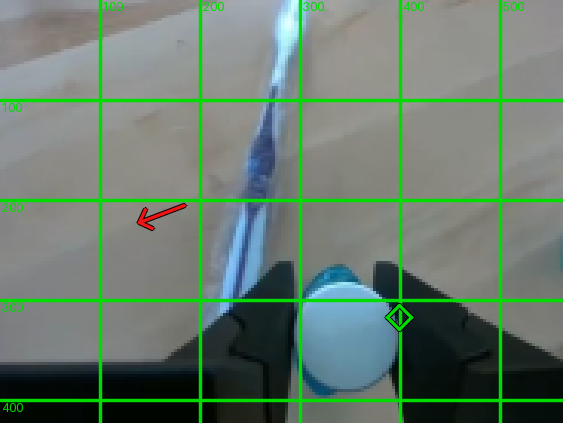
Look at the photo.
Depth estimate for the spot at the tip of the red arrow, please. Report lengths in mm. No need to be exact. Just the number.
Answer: 173
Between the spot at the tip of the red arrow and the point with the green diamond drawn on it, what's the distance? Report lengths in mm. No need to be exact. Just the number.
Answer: 129
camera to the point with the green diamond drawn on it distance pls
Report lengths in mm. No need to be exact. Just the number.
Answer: 80
